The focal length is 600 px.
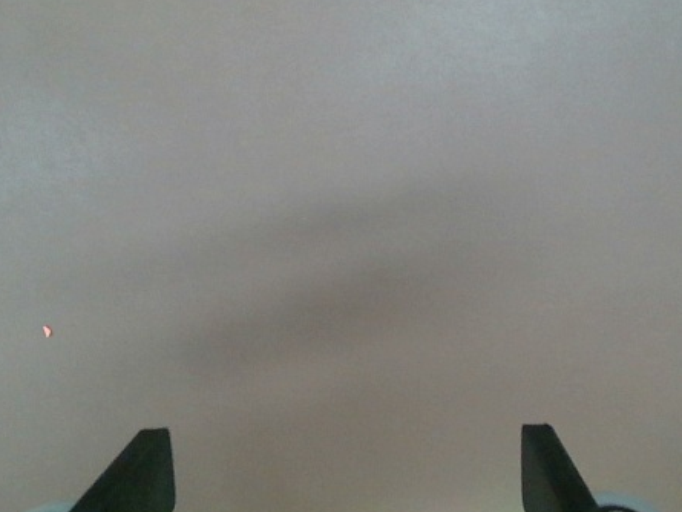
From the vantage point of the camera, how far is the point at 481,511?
28.10 inches

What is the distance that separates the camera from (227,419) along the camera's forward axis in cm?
72.6

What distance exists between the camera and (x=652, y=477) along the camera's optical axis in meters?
0.673

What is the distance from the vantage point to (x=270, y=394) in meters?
0.710

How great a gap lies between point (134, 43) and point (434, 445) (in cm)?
55.5

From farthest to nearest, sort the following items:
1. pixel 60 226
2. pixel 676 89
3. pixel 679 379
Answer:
pixel 60 226 > pixel 679 379 > pixel 676 89

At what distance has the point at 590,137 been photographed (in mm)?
584

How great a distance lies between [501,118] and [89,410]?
58.9cm

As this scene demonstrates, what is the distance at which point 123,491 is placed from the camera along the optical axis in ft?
0.421

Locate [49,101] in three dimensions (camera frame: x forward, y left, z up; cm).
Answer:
(65.2, 31.3, 16.7)

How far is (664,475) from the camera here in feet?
2.200

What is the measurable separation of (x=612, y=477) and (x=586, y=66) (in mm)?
467

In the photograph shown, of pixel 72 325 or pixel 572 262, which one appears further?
pixel 72 325

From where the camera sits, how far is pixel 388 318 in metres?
0.665

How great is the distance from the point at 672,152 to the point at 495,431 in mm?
363

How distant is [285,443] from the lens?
724 mm

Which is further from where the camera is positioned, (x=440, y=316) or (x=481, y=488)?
(x=481, y=488)

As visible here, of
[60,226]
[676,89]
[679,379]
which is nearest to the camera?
[676,89]

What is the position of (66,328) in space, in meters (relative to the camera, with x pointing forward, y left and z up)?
(0.722, 0.318, -0.084)

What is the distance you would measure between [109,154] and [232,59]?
173 mm

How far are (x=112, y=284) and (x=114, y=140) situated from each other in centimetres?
16.4

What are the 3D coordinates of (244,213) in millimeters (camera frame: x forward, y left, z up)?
(656, 104, 47)

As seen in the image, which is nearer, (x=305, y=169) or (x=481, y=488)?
(x=305, y=169)
